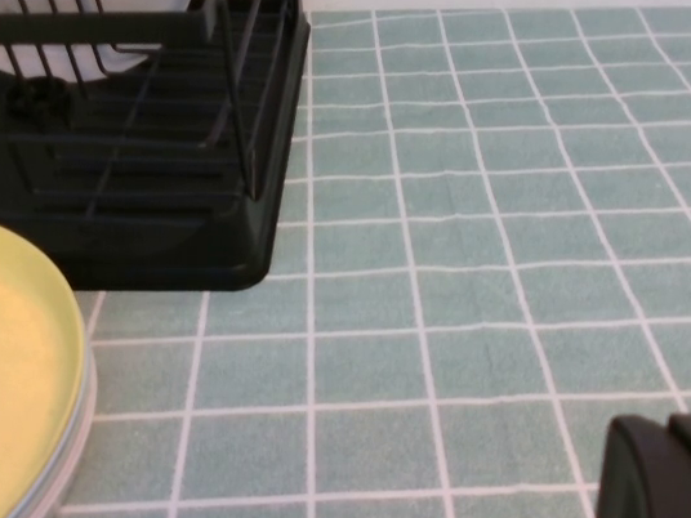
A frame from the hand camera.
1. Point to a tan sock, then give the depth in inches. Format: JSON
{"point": null, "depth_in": null}
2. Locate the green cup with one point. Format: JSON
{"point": null}
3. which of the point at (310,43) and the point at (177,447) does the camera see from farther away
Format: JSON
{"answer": "point at (310,43)"}
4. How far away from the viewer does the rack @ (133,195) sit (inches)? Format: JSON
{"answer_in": 14.7}
